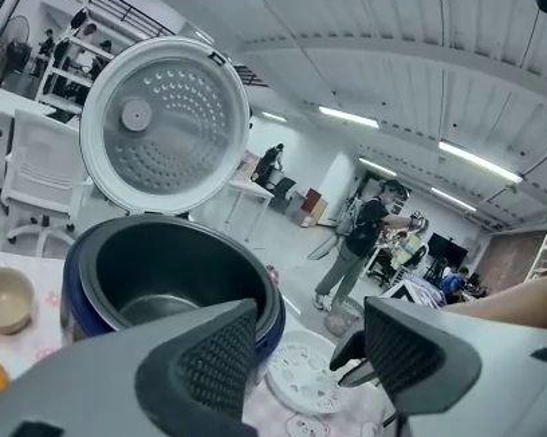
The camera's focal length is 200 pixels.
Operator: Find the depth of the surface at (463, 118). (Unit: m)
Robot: 1.77 metres.
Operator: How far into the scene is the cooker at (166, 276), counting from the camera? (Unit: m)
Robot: 0.33 metres.
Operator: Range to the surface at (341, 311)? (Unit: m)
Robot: 1.80 metres.
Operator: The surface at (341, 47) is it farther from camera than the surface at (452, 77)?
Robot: Yes.
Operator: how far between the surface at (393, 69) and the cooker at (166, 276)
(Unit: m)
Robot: 2.92 metres.
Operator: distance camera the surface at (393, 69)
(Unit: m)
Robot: 1.82 metres.
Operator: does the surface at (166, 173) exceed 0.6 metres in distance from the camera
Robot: No.
